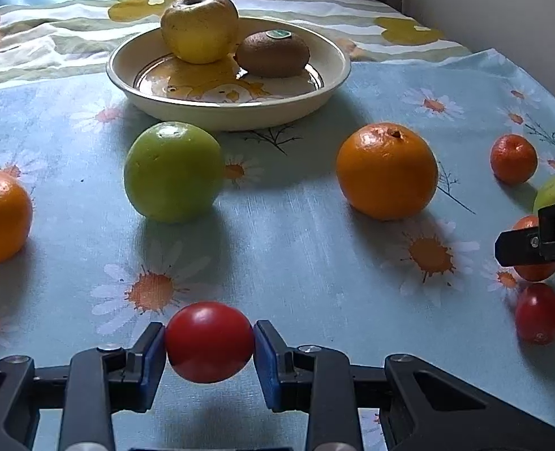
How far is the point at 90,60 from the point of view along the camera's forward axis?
812mm

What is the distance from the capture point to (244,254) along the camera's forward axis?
0.722ft

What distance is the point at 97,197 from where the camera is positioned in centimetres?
24.2

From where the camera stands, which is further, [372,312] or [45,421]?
[372,312]

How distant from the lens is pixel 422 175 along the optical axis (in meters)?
0.223

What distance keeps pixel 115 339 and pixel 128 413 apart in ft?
0.122

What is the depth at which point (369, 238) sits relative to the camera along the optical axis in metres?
0.236

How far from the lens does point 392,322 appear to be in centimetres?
19.7

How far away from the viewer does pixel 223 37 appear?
338 millimetres

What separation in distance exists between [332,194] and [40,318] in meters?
0.181

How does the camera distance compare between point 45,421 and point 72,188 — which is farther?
point 72,188

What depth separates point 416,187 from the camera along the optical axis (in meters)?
0.223

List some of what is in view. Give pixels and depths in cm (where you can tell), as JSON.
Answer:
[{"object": "cream plate", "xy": [127, 69]}, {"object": "kiwi", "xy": [272, 55], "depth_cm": 33.4}, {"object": "small red tomato", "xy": [209, 343], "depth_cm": 13.3}, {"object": "yellow apple", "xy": [199, 25], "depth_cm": 32.3}, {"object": "green apple", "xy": [174, 172], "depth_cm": 20.4}]

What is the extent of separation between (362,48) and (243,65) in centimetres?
65.5

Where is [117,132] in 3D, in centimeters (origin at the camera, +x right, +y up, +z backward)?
(-11.7, 7.0, -29.3)

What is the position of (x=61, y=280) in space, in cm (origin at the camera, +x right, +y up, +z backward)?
(-11.0, -2.8, -19.6)

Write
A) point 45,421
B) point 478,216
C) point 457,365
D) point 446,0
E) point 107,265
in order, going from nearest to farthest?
point 45,421
point 457,365
point 107,265
point 478,216
point 446,0

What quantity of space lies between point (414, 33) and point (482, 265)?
0.968m
